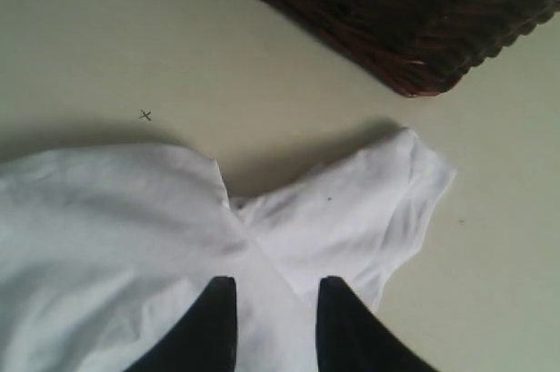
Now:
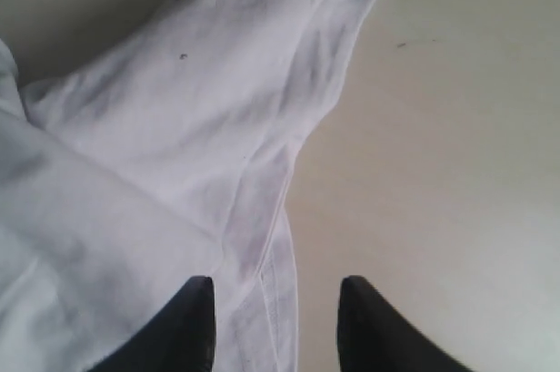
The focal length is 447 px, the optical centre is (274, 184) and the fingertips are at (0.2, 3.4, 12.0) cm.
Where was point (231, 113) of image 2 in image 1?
[350, 242]
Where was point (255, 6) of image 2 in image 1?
[375, 178]
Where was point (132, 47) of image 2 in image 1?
[300, 187]
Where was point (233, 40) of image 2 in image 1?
[359, 195]
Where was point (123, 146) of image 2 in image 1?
[282, 249]
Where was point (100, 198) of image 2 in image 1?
[267, 279]
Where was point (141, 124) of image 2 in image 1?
[296, 237]
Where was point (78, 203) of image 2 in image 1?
[255, 279]
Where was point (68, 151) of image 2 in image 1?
[255, 244]
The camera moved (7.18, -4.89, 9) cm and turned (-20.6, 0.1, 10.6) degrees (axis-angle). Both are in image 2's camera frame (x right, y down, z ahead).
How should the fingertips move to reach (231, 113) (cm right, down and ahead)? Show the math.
Match in image 1: (350, 242)
Lens distortion: small
Without the rotation = (350, 242) rotated by (20.6, -0.1, -10.6) degrees = (345, 64)
Shift in x = 345 - 231 = 114 px
Pixels from centre = 345 - 274 = 71 px
Depth = (focal length * move right - pixels from centre * move ahead) / shift = (447 * 7.18 - 71 * 9) / 114 = (3209.46 - 639) / 114 = 2570.46 / 114 = 22.5 cm
Right of the camera = (x - centre x) * depth / focal length = (231 - 274) * 22.5 / 447 = -2.2 cm
Down from the camera = (y - centre y) * depth / focal length = (113 - 184) * 22.5 / 447 = -3.6 cm
Offset = (right, down, depth) - fingertips = (-2.2, -3.6, 22.5) - (0.2, 3.4, 12.0) = (-2.4, -7.0, 10.5) cm
If I closed now, would that point be between the fingertips? no
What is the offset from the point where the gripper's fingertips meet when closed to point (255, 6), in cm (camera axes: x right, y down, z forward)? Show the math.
Match in image 1: (375, 178)
Lens distortion: small
Without the rotation = (375, 178) rotated by (20.6, -0.1, -10.6) degrees = (364, -11)
Shift in x = 364 - 255 = 109 px
Pixels from centre = 364 - 274 = 90 px
Depth = (focal length * move right - pixels from centre * move ahead) / shift = (447 * 7.18 - 90 * 9) / 109 = (3209.46 - 810) / 109 = 2399.46 / 109 = 22.0 cm
Right of the camera = (x - centre x) * depth / focal length = (255 - 274) * 22.0 / 447 = -0.9 cm
Down from the camera = (y - centre y) * depth / focal length = (6 - 184) * 22.0 / 447 = -8.8 cm
Offset = (right, down, depth) - fingertips = (-0.9, -8.8, 22.0) - (0.2, 3.4, 12.0) = (-1.1, -12.2, 10.0) cm
If I closed now, would that point be between the fingertips? no
